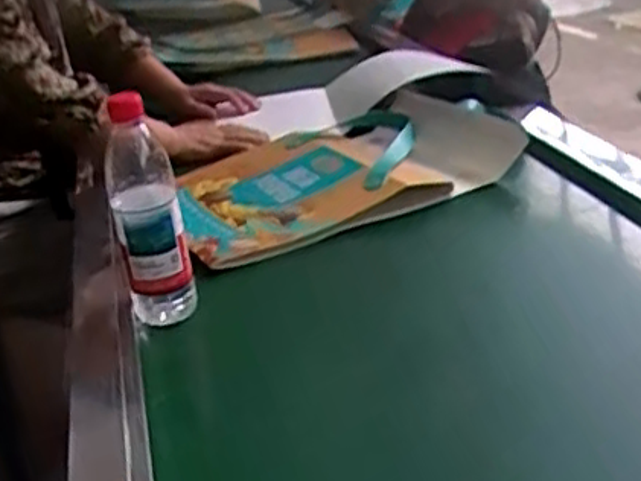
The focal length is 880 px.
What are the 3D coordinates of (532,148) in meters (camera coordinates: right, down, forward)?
(0.257, -0.112, 1.085)

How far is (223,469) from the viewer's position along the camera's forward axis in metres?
0.83

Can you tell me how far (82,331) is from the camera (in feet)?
4.11

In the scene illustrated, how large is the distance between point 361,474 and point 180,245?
0.27 metres

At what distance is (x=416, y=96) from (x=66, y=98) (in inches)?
18.76

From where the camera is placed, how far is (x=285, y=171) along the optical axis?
1.10 metres

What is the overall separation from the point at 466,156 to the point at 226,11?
615 millimetres

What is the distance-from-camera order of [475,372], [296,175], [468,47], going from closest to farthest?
[475,372]
[296,175]
[468,47]

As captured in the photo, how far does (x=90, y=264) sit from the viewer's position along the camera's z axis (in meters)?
1.12

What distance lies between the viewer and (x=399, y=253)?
91.9cm

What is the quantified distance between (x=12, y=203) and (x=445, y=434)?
0.70 m

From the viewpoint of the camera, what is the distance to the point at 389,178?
103.2cm

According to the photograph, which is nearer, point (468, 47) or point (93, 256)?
point (93, 256)

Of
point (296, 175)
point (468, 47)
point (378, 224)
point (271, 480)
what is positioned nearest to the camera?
point (271, 480)

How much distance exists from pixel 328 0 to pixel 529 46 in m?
0.53

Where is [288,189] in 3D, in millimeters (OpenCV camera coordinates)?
(-39, -62, 1064)

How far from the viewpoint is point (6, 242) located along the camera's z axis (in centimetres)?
124.4

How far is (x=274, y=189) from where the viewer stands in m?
1.06

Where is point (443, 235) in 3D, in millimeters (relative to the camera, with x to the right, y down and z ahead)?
(134, -6, 969)

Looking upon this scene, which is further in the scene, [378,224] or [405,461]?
[378,224]

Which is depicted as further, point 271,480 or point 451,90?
point 451,90

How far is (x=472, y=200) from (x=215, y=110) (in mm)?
514

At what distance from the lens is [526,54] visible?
212.4 cm
